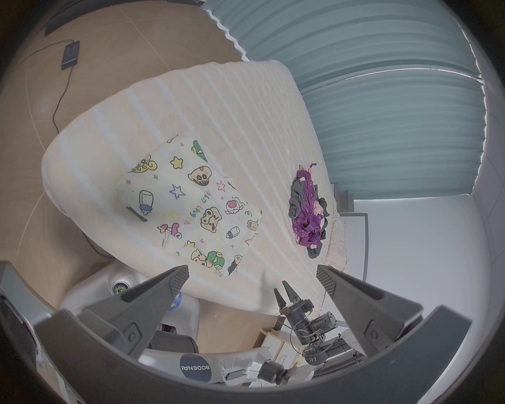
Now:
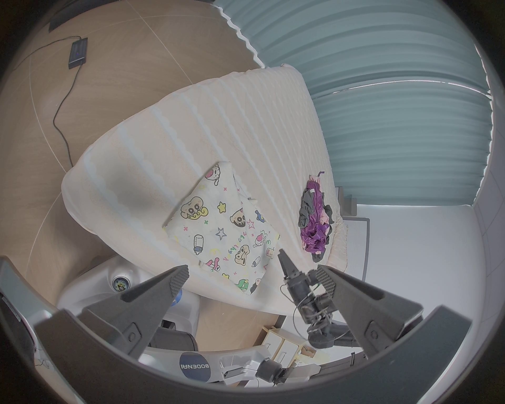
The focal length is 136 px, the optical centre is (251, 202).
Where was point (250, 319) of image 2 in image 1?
[247, 321]
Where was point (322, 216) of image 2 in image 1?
[315, 207]
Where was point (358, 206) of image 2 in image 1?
[355, 202]
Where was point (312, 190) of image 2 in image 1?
[303, 179]
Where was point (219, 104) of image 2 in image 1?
[193, 85]
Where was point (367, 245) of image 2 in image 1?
[366, 240]
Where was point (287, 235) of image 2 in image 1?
[276, 225]
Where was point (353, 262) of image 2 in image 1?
[353, 260]
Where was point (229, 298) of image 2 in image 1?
[205, 293]
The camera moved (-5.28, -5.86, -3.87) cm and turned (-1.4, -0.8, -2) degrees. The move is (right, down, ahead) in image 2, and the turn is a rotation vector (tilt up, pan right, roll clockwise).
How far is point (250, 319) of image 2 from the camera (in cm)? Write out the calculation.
Same point in image 1: (247, 321)
Lens distortion: too large to triangulate
Estimated depth ≈ 103.6 cm
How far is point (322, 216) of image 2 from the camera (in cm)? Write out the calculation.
Same point in image 1: (315, 207)
Lens distortion: too large to triangulate
Estimated depth ≈ 75.7 cm
